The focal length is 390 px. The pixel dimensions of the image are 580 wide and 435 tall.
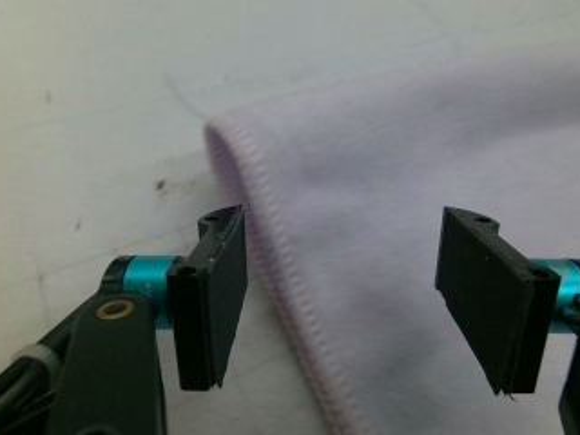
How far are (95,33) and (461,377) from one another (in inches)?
7.41

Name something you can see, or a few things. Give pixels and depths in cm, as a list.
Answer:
- towel (428,164): 15.3 cm

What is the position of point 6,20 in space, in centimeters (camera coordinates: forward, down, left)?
(16.3, -8.0, 11.5)

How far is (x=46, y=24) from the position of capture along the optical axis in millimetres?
166

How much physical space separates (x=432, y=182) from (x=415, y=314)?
54 mm

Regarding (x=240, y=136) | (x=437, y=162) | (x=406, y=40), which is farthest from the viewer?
(x=406, y=40)

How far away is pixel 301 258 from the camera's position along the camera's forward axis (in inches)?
4.91

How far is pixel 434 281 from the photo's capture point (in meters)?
0.126

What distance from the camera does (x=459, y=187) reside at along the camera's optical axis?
14.9cm

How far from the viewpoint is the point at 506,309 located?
71 millimetres

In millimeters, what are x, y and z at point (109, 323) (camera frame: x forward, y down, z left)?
(64, 17, 29)

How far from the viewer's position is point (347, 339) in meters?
0.113

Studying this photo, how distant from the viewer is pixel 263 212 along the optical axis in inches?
5.06

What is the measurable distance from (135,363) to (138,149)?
9.8 cm

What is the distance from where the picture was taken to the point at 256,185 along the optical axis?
0.130 meters

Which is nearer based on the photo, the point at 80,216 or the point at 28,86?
the point at 80,216

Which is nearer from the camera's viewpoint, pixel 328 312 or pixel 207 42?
pixel 328 312

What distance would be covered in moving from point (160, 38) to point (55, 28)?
4.2cm
